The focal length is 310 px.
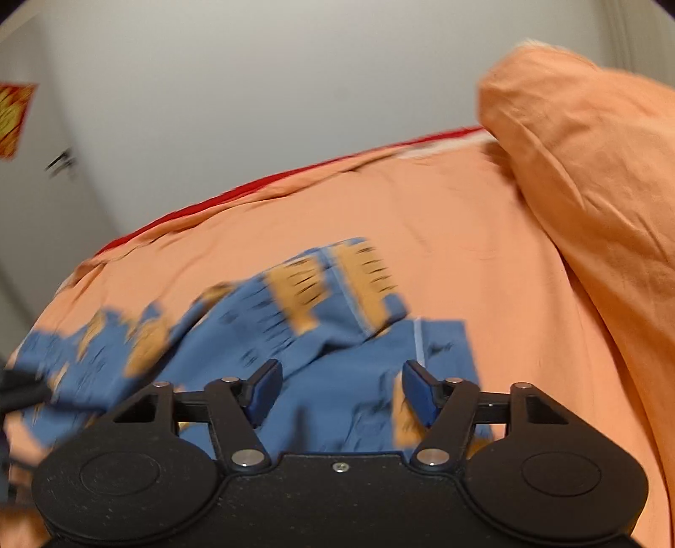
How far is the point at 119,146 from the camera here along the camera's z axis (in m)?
1.157

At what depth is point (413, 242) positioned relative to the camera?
28.4 cm

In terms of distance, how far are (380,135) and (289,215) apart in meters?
1.156

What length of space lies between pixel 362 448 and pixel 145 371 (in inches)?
7.30

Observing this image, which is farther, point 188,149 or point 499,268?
point 188,149

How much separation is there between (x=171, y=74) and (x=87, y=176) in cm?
72.4

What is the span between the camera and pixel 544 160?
0.725ft

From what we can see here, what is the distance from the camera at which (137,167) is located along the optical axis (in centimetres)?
124.9

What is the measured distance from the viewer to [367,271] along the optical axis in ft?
0.738

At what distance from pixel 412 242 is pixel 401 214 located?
2.46 inches

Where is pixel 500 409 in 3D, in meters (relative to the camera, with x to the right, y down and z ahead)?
(0.047, 0.035, 0.082)

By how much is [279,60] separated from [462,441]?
148.8cm

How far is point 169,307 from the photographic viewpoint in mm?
318

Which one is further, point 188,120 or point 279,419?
point 188,120

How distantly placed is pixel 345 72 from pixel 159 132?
35.84 inches

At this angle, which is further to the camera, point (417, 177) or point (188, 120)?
point (188, 120)

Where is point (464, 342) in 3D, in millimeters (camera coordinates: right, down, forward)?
(73, 30, 180)

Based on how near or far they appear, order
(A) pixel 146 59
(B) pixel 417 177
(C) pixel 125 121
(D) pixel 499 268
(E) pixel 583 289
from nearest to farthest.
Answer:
1. (E) pixel 583 289
2. (D) pixel 499 268
3. (B) pixel 417 177
4. (A) pixel 146 59
5. (C) pixel 125 121

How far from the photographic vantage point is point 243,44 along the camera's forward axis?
3.294ft

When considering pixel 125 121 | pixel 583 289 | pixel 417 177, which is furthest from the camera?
pixel 125 121

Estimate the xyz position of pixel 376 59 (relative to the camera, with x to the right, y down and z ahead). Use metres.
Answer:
(0.147, -1.044, 1.121)

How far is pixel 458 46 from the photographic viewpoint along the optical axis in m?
1.086

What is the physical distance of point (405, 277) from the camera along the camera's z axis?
9.78 inches
